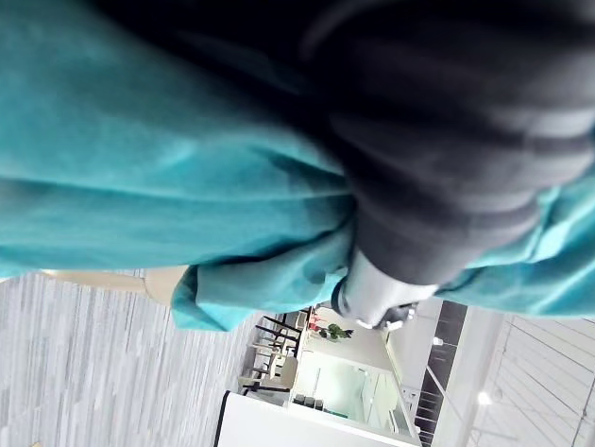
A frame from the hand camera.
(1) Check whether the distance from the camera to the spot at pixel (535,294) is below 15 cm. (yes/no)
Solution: Yes
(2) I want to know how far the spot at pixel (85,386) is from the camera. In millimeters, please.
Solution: 1188 mm
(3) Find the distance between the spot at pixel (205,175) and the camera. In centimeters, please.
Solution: 7.3 cm
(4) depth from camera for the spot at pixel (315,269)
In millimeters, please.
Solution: 96 mm
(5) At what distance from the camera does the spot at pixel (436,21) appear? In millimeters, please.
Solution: 45 mm
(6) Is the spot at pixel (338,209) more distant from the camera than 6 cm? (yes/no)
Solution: Yes
